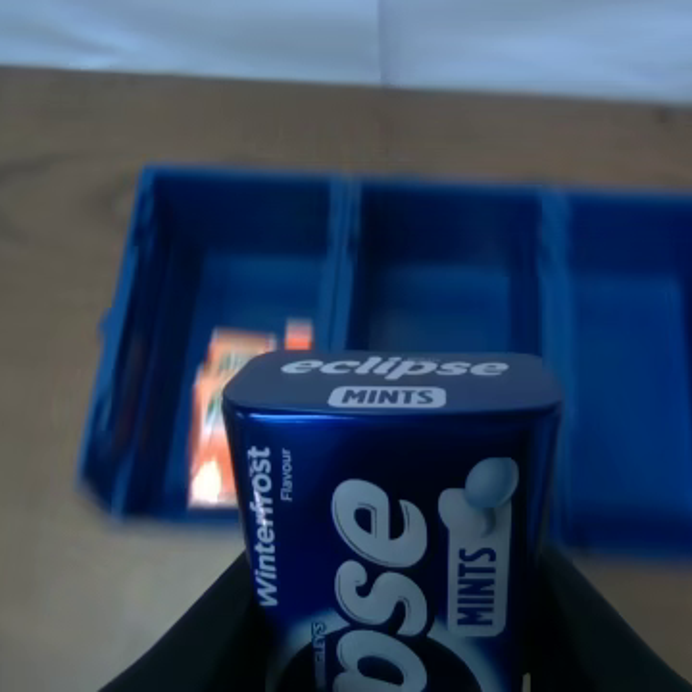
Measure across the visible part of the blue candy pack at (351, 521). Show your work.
Physical size ≈ 3.2 cm
Opposite edges: (243, 521), (544, 521)
Size in the image = 544 - 243 = 301 px
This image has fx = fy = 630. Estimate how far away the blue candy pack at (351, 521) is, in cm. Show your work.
Distance = focal length × physical size / size in the image = 630 × 3.2 / 301 = 6.7 cm
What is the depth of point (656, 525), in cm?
32.0
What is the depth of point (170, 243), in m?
0.317
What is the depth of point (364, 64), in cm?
39.4
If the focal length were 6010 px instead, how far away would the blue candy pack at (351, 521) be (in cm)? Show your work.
Distance = focal length × physical size / size in the image = 6010 × 3.2 / 301 = 63.9 cm
